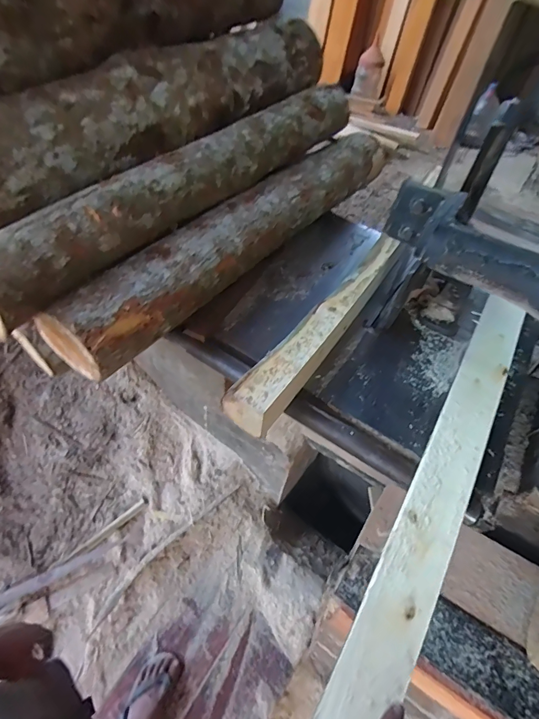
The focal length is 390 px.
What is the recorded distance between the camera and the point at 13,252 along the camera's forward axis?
64.0cm

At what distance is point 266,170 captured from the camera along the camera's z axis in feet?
3.399

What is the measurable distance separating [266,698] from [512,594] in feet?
2.494

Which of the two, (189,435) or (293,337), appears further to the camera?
(189,435)

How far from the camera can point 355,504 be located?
1682 mm

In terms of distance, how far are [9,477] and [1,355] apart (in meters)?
0.421

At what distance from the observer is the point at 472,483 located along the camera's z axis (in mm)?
707

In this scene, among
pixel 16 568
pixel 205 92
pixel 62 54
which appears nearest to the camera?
pixel 62 54

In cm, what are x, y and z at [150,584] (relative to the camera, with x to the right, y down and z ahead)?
(-37.4, 70.4, 123.2)

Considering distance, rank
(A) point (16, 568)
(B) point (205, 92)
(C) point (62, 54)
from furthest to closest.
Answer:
(A) point (16, 568), (B) point (205, 92), (C) point (62, 54)

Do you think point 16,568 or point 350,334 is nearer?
point 350,334

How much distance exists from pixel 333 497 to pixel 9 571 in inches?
46.94

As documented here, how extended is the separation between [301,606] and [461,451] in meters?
0.825

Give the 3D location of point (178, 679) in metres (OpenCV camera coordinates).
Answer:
(-0.258, 0.909, 1.116)

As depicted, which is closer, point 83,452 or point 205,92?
point 205,92

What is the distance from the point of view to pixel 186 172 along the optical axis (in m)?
0.839

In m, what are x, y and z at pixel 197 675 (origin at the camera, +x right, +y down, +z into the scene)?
(-0.207, 0.907, 1.129)

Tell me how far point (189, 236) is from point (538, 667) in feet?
3.520

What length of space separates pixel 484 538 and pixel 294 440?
519mm

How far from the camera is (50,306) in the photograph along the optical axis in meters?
0.714

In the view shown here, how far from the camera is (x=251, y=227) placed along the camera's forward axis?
0.929 m

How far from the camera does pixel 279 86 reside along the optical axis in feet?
3.615

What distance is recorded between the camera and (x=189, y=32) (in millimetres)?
990
